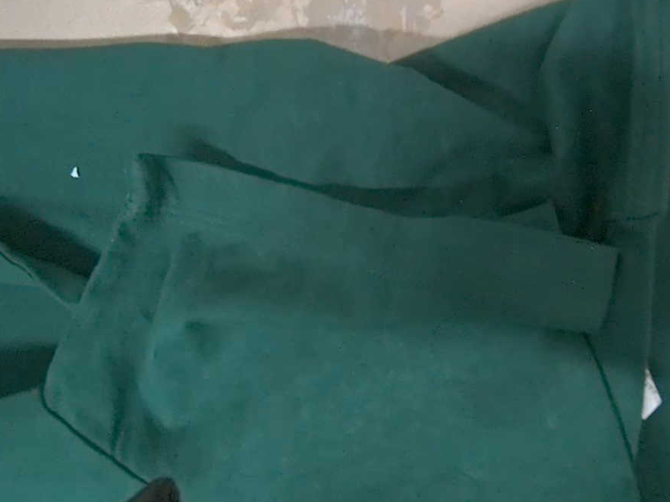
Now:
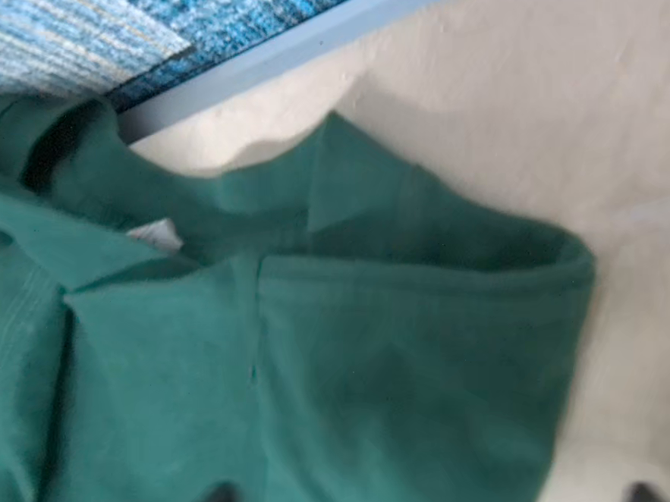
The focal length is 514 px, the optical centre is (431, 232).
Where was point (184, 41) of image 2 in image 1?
out of view
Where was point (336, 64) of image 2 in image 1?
out of view
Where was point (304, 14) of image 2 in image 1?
out of view
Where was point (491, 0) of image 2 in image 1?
out of view
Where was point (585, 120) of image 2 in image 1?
out of view
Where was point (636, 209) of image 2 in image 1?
out of view
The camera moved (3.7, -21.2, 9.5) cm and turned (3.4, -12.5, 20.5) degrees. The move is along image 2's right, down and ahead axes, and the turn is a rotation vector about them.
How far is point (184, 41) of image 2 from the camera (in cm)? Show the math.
Match in image 1: out of view, so can't triangulate
Estimated depth ≈ 19.0 cm
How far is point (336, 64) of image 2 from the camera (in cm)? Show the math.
Match in image 1: out of view, so can't triangulate
Estimated depth ≈ 15.2 cm
